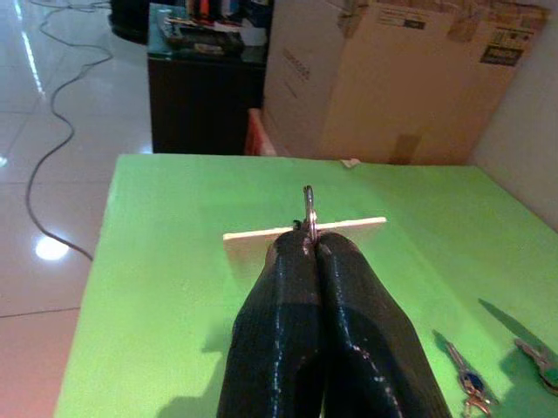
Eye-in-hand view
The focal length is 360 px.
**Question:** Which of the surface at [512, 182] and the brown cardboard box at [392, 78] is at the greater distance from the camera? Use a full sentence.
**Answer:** For the surface at [512, 182] versus the brown cardboard box at [392, 78], the deeper object is the surface at [512, 182].

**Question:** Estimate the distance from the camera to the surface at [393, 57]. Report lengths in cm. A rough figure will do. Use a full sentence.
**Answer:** The distance between the lens and the surface at [393, 57] is 48cm.

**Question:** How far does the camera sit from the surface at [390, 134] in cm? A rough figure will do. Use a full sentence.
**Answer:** Measured from the camera, the surface at [390, 134] is 57cm away.

